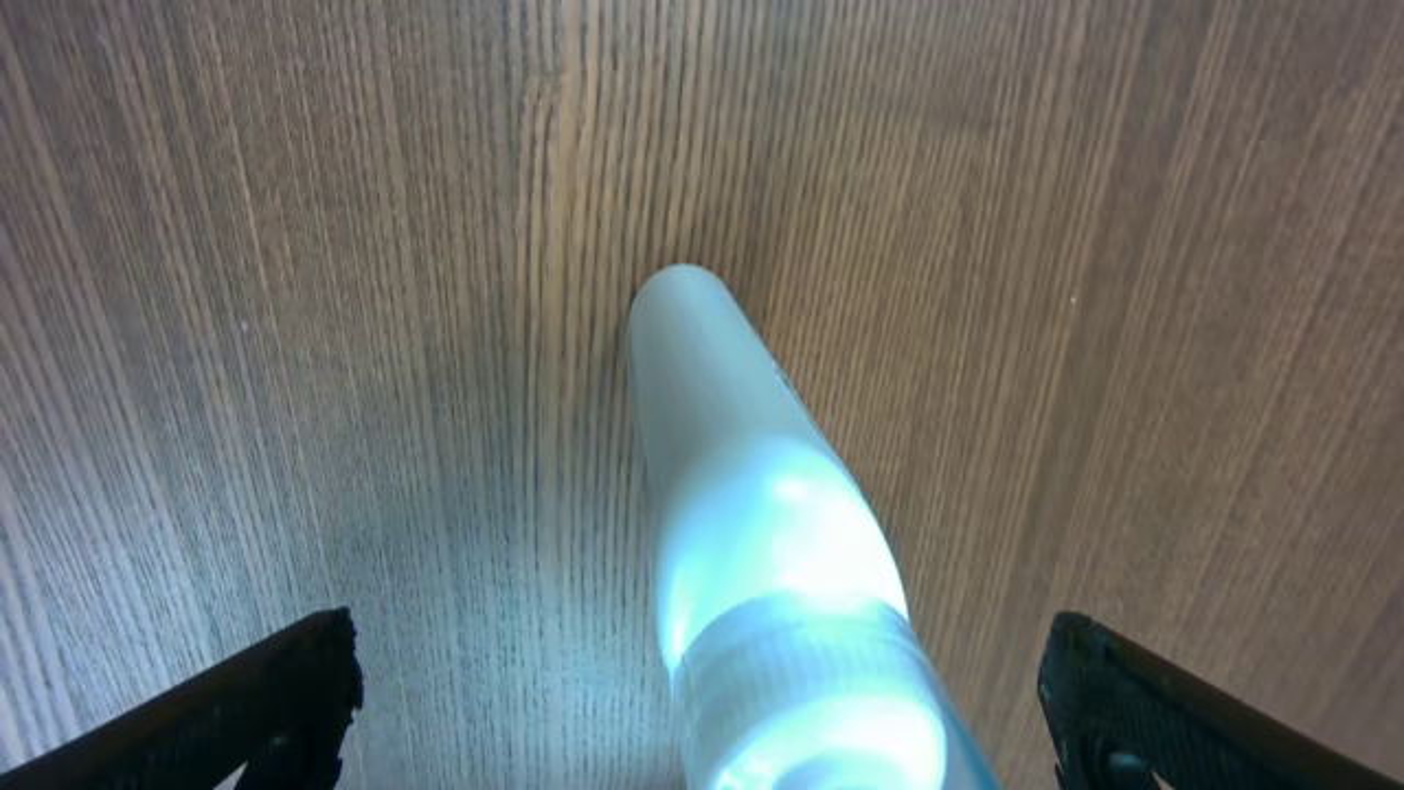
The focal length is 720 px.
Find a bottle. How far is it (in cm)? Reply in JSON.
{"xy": [812, 705], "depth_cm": 6.8}
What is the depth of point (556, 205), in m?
0.16
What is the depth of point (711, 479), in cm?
8.4
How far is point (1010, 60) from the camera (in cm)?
16.3
